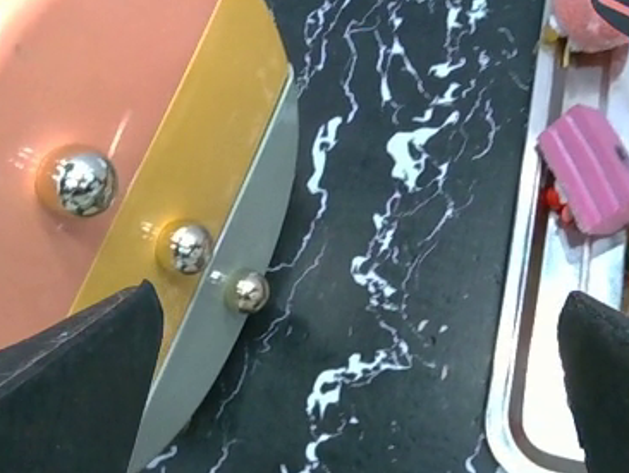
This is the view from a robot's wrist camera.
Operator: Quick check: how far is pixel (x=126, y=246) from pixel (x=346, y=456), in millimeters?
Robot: 187
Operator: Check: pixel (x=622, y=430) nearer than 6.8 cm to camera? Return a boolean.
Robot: false
